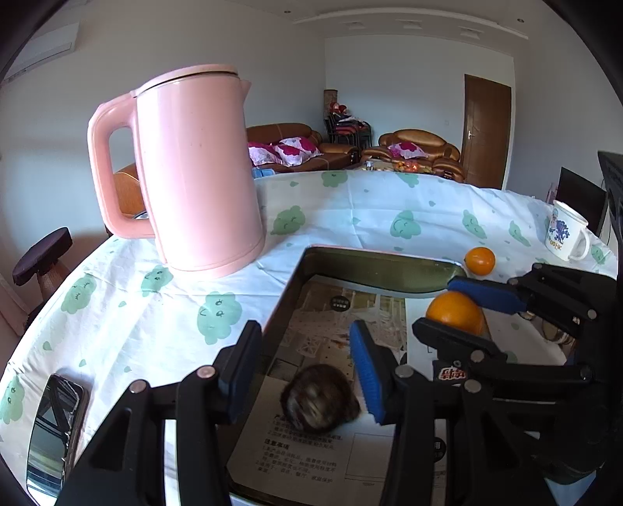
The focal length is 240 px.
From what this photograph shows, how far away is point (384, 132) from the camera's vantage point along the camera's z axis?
3.62 metres

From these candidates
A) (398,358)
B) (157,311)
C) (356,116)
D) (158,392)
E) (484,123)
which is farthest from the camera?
(356,116)

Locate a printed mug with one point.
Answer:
(567, 231)

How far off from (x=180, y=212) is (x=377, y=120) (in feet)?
14.60

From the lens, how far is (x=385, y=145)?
3315 millimetres

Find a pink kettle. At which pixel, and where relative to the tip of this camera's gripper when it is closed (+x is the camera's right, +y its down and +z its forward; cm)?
[195,171], offset (-10.4, -12.5, 6.7)

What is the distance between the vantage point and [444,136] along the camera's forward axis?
3.09m

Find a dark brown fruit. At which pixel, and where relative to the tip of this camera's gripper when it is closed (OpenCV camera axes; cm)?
[321,396], offset (0.8, 3.0, -2.5)

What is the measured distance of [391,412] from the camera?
0.06 m

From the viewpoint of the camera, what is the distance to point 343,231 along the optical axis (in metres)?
0.33

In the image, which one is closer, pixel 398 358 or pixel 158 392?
pixel 158 392

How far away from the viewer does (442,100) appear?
2756 millimetres

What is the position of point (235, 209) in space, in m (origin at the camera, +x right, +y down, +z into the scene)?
(-0.074, -0.060, 0.243)

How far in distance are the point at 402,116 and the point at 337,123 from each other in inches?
46.11

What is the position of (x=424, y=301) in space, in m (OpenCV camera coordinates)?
(0.116, 0.034, 0.209)

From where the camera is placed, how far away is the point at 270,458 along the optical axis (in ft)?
0.35

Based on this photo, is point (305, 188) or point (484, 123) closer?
point (305, 188)

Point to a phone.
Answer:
(53,427)

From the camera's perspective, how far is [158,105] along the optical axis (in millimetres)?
151

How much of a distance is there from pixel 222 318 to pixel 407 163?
225.6 cm

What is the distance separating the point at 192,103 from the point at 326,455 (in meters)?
0.29

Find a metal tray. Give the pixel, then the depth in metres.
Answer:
(370, 265), 0.211 metres
